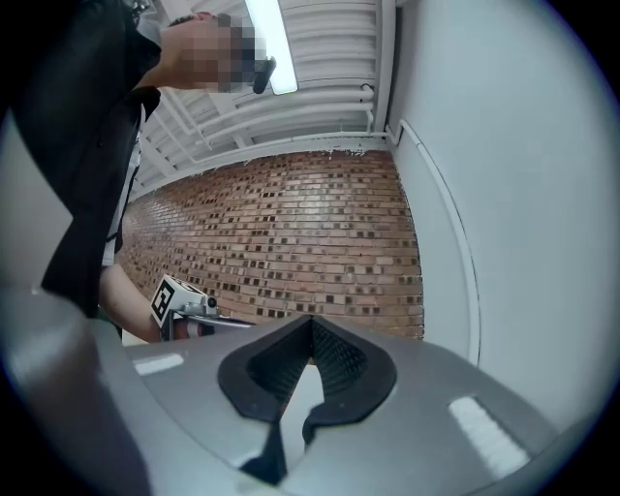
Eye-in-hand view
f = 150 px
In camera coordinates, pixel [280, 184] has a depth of 120 cm.
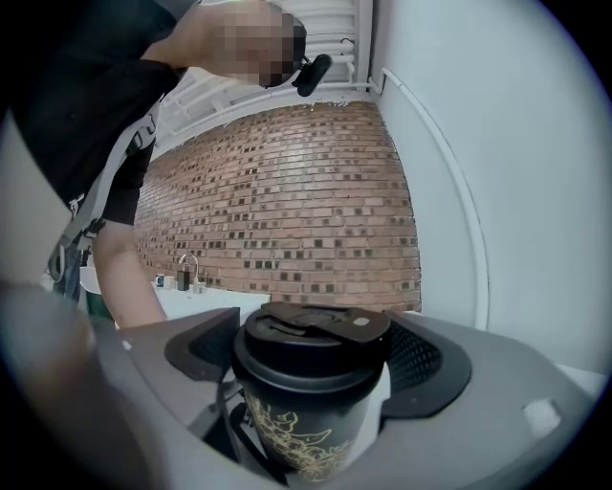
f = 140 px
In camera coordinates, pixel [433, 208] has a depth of 55 cm.
